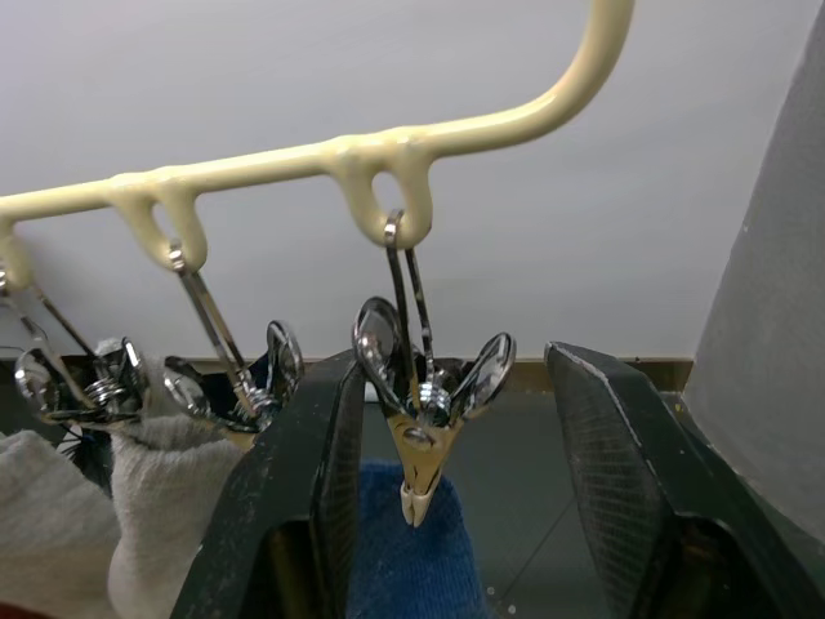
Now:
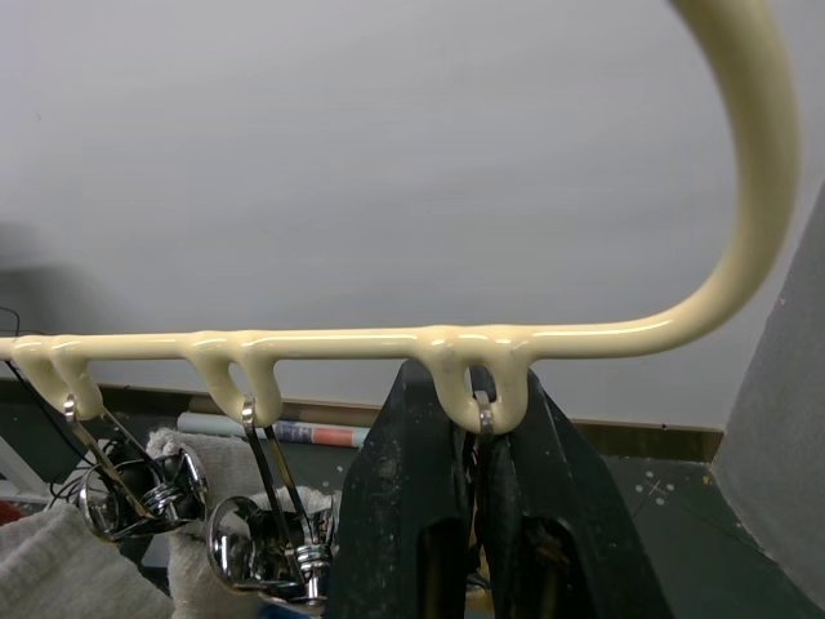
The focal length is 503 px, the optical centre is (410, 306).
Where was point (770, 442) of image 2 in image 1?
[736, 366]
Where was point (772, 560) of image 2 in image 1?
[739, 475]
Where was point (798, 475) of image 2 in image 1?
[761, 394]
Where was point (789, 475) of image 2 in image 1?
[753, 395]
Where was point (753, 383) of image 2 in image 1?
[720, 311]
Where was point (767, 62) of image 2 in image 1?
out of view
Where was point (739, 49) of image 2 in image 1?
out of view
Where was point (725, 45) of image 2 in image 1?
out of view
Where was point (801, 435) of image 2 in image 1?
[764, 356]
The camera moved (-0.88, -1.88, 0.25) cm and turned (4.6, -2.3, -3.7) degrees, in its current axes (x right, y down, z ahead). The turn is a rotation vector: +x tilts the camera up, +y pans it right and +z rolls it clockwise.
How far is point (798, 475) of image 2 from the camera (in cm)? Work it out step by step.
Same point in image 1: (761, 394)
Lens distortion: too large to triangulate
Depth by eye ≈ 77.8 cm
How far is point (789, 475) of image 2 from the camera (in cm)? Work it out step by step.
Same point in image 1: (753, 395)
Lens distortion: too large to triangulate
Depth by eye ≈ 79.7 cm
